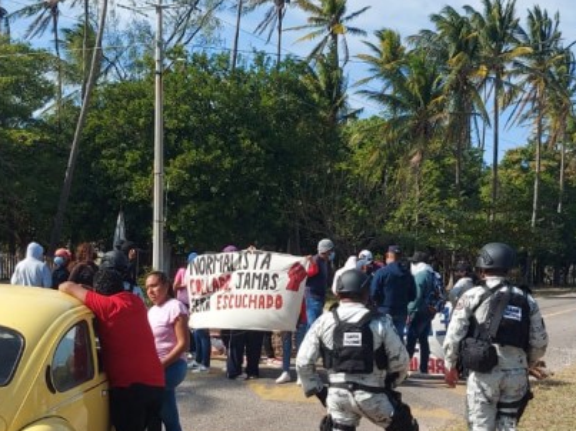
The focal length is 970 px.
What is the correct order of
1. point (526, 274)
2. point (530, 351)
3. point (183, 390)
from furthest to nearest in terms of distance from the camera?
point (526, 274) > point (183, 390) > point (530, 351)

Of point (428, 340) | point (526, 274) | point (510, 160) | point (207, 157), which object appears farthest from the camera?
point (510, 160)

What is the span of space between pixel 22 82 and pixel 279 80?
1017cm

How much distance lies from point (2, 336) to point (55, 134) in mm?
33020

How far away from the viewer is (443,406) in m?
11.8

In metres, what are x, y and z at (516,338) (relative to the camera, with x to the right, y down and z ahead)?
(1.64, 0.89, 7.04)

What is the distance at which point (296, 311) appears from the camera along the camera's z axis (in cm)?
1339

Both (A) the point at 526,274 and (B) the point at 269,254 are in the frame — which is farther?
(A) the point at 526,274

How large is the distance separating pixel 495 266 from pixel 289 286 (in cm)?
645

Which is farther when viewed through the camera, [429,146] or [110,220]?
[429,146]

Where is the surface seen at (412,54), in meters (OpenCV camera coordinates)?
(6.40, -8.29, 50.80)

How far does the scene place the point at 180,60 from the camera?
3802 cm

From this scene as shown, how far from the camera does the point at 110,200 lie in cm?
3728

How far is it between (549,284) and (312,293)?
58.7 metres

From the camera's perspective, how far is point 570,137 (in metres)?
70.8

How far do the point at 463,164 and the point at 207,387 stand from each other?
4758 centimetres

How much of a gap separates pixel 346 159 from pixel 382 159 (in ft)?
6.83

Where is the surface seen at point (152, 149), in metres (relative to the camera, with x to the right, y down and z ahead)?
(-5.10, -2.50, 36.46)

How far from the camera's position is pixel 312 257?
13.6 metres

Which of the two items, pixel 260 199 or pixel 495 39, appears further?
pixel 495 39

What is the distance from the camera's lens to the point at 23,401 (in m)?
5.57

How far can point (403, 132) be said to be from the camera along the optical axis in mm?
47472

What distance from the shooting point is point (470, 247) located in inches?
1844
